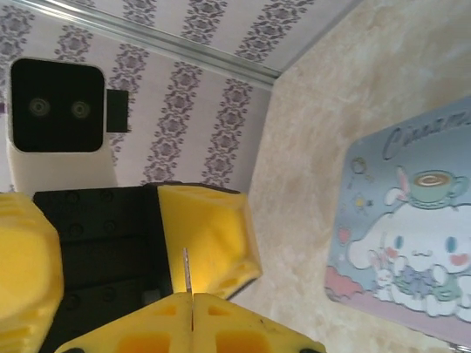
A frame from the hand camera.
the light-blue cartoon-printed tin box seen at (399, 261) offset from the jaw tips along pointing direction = 92 millimetres
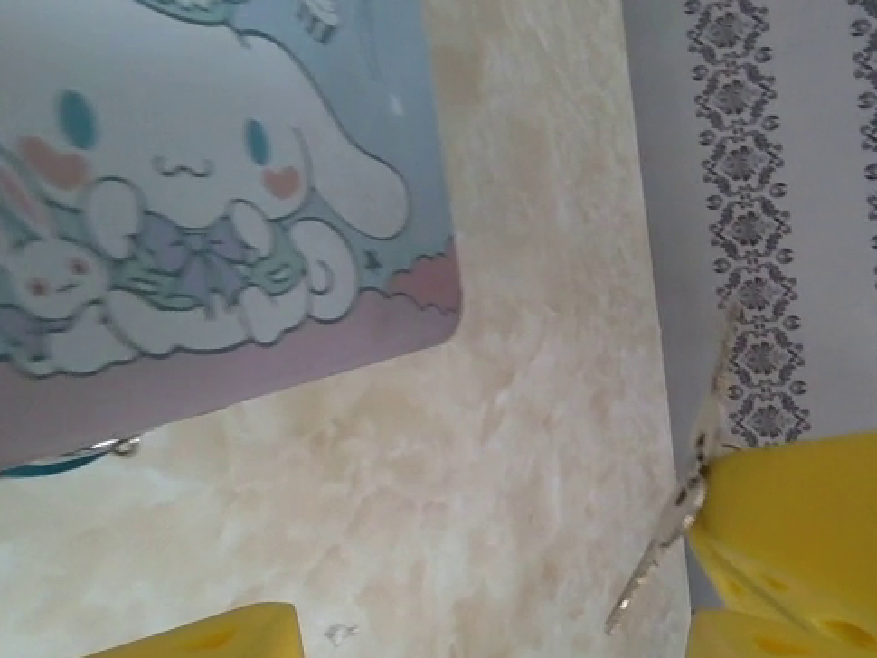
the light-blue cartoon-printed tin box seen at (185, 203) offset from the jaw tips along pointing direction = 49 millimetres
